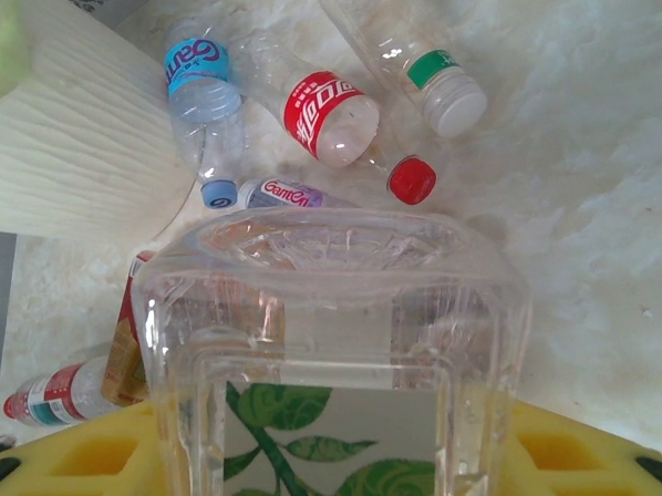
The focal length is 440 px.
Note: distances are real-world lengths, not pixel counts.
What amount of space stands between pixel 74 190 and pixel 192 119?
125 millimetres

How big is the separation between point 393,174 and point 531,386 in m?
0.16

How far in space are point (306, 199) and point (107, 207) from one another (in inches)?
8.69

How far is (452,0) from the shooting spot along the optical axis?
1.134 feet

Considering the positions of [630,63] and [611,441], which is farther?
[630,63]

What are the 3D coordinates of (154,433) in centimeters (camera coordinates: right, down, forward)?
(-2.9, 3.0, 7.1)

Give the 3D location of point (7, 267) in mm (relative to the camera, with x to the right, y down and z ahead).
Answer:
(-560, 34, 738)

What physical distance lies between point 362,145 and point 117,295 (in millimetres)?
365

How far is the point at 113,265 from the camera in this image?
1.765 ft

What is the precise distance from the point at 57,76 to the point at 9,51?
0.120 ft

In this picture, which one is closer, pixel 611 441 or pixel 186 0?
pixel 611 441

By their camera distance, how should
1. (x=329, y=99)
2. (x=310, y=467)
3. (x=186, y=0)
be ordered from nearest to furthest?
(x=310, y=467), (x=329, y=99), (x=186, y=0)

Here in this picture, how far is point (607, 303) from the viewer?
25.5 centimetres

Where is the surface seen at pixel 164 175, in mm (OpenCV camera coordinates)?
(-171, -75, 444)

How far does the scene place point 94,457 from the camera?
70 mm

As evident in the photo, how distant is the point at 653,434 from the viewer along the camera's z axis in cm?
23.3

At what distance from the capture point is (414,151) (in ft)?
1.12

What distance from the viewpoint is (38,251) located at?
0.66 metres

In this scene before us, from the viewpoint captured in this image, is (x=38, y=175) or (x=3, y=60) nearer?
(x=3, y=60)

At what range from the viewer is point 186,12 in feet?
1.80

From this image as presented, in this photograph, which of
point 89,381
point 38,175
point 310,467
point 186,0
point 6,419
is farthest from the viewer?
point 6,419

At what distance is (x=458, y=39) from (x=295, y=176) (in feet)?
0.58

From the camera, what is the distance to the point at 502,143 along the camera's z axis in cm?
30.5
